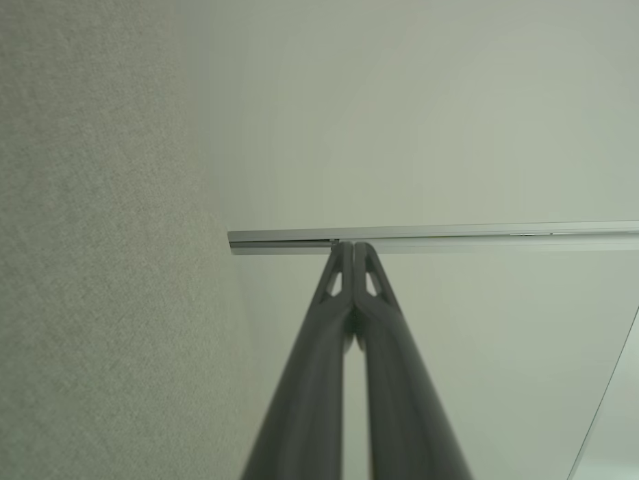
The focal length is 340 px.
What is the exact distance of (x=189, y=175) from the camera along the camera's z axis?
13.64 inches

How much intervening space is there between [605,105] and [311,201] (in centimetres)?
62.0

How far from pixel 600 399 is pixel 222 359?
106.5 centimetres

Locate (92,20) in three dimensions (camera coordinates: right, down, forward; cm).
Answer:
(-14.5, -14.0, 22.1)

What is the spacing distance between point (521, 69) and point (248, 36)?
0.502 metres

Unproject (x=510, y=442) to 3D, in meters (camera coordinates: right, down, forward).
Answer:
(0.613, 0.655, 1.019)

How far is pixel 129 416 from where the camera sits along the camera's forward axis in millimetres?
244

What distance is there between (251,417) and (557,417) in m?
0.970

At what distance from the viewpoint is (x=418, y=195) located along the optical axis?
2.290 ft

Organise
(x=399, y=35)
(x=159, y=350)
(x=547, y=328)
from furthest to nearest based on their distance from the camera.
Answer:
(x=547, y=328) → (x=399, y=35) → (x=159, y=350)

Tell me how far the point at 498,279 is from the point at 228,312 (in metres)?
0.637

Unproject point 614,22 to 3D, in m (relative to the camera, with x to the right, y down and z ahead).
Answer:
(0.528, -0.391, 0.510)

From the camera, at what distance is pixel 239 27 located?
595mm

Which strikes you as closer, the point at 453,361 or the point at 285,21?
the point at 285,21

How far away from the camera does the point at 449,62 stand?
0.578m

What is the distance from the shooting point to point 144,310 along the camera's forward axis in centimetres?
26.4

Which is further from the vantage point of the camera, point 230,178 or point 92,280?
point 230,178

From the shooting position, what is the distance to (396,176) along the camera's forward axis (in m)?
0.685

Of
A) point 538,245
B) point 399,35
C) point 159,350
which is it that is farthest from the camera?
point 538,245

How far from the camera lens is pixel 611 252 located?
2.305 ft

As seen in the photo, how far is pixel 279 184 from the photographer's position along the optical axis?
2.365ft

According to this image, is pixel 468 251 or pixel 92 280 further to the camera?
pixel 468 251

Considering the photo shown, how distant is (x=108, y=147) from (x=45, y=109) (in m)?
0.047
